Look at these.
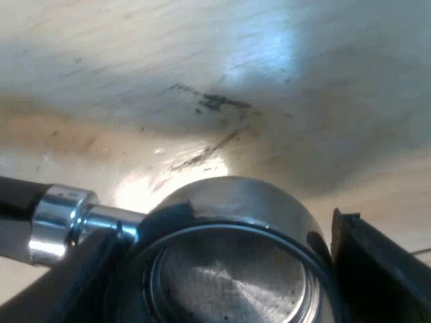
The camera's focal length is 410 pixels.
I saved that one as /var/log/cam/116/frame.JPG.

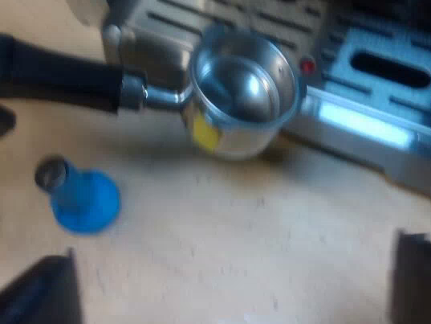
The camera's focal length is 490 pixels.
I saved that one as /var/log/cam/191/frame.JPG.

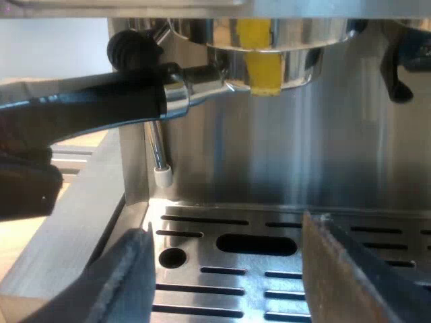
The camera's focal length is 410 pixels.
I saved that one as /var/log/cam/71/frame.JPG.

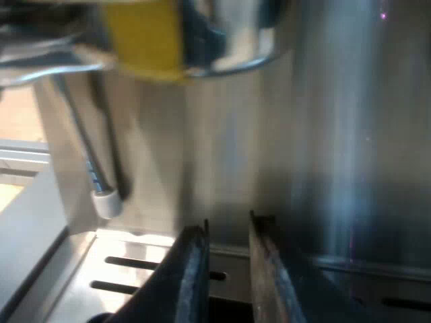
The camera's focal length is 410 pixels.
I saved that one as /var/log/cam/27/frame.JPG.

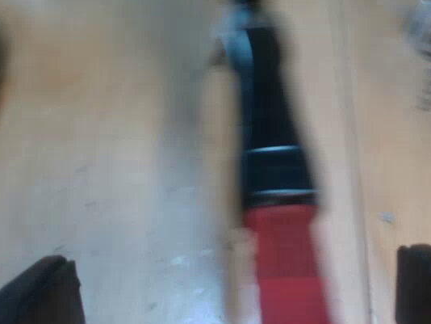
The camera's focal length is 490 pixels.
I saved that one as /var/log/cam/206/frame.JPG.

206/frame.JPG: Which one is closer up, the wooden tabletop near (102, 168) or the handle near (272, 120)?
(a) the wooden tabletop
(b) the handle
(b) the handle
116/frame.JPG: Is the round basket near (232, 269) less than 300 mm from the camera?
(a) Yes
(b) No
(a) Yes
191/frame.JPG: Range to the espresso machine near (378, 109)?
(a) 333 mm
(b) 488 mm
(a) 333 mm
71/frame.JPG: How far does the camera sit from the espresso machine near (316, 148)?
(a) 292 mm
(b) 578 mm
(a) 292 mm
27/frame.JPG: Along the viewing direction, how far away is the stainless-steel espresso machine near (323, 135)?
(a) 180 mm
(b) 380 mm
(a) 180 mm
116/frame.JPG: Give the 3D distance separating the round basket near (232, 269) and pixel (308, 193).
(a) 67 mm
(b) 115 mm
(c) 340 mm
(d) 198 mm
(a) 67 mm
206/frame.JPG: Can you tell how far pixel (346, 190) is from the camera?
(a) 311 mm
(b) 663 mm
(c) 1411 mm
(a) 311 mm
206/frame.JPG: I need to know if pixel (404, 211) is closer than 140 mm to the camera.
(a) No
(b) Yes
(a) No
